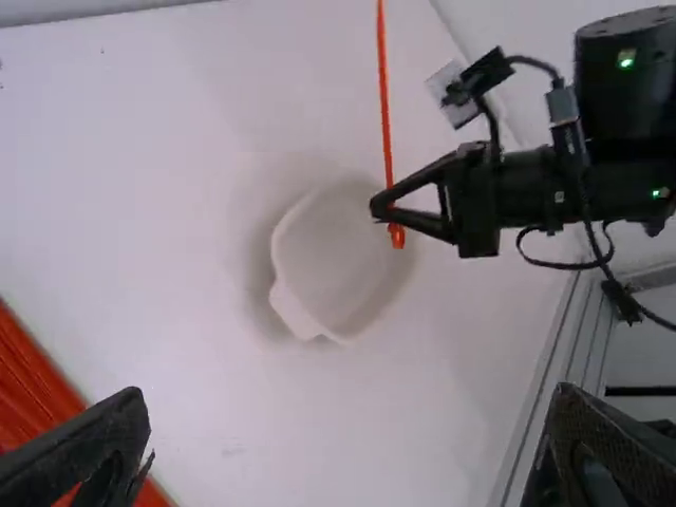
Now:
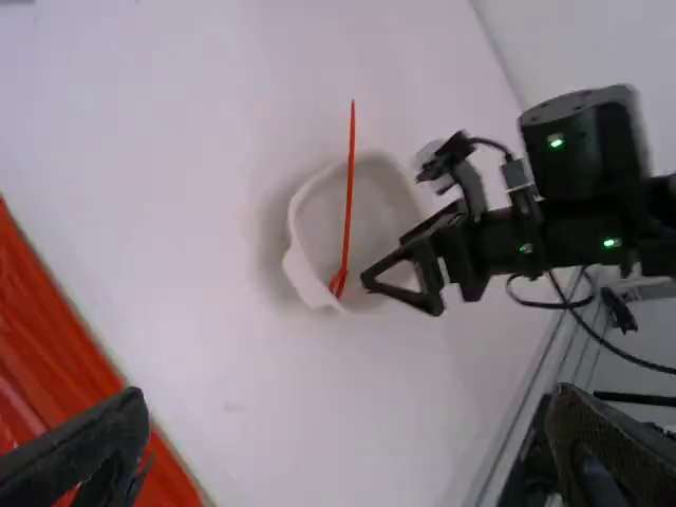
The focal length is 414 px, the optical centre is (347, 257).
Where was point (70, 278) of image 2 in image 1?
[54, 341]
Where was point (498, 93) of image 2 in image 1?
hidden
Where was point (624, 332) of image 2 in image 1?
[630, 324]
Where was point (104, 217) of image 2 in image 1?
[84, 275]
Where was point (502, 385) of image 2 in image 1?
[510, 393]
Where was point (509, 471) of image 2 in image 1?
[526, 483]
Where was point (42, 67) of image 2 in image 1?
[12, 136]
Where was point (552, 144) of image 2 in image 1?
moved
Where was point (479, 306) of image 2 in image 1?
[477, 316]
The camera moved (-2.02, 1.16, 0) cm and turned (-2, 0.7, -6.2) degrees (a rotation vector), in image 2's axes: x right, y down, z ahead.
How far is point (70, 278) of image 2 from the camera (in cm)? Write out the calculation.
Same point in image 1: (54, 341)
Lens distortion: small
Without the rotation = (54, 341) rotated by (2, -0.7, 6.2) degrees = (41, 294)
Disparity in x = 41 - 70 = -29 px
Pixels from centre = 41 - 347 = -306 px
Depth = (focal length · move right - pixels from centre · move ahead) / disparity = (414 · (-2.02) - (-306) · 0) / (-29) = (-836.28 - 0) / (-29) = -836.28 / (-29) = 28.8 cm
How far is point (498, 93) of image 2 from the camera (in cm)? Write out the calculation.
Same point in image 1: hidden, so can't triangulate
Depth ≈ 81.0 cm
